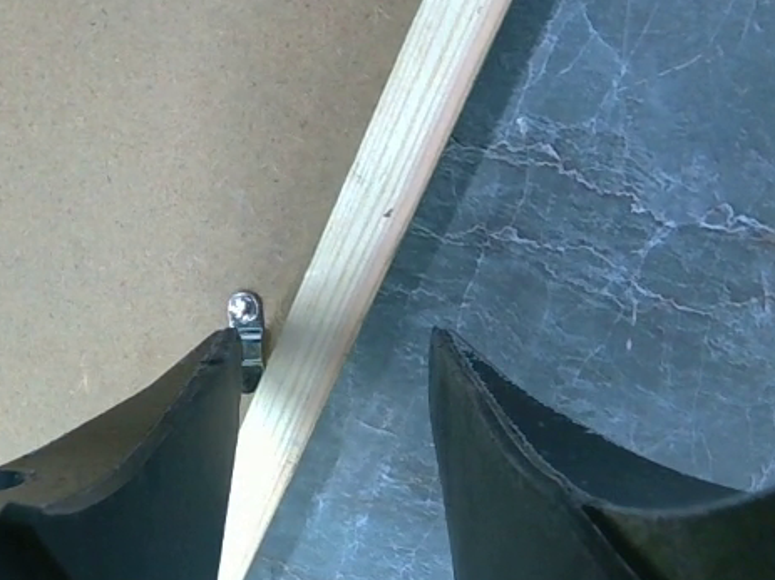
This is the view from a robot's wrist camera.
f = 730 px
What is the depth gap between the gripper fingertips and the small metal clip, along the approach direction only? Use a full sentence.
The small metal clip lies ahead of the gripper tips, along the gripper axis, by 1.5 cm.
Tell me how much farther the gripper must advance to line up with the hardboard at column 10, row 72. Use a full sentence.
The hardboard at column 10, row 72 lies ahead of the gripper tips, along the gripper axis, by 5.4 cm.
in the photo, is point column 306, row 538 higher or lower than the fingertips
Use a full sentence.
In the photo, point column 306, row 538 appears lower than the fingertips.
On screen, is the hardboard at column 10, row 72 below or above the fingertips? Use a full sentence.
In the picture, the hardboard at column 10, row 72 is above the fingertips.
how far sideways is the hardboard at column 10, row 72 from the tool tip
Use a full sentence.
Seen from the wrist camera, the hardboard at column 10, row 72 is offset from the fingertips by 7.3 cm to the left.
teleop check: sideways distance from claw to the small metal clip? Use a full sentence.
Lining my fingers up with the small metal clip takes a sideways move of 2.0 cm to the left.
